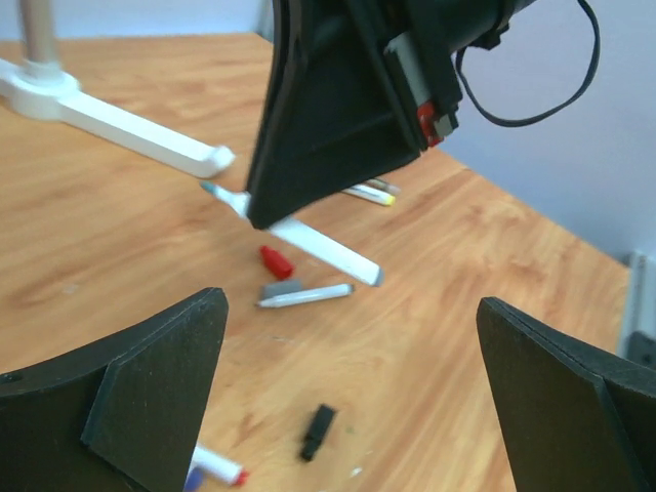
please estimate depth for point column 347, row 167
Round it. 20 centimeters
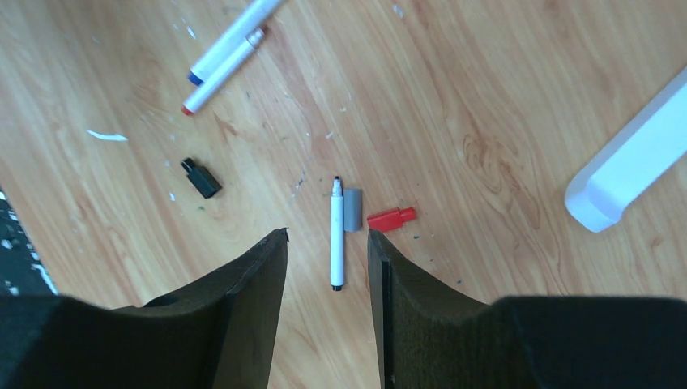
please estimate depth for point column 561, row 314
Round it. 3 centimeters
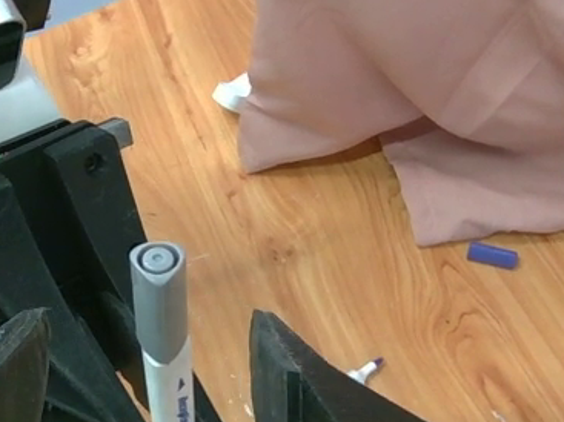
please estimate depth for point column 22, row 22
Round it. 17 centimeters
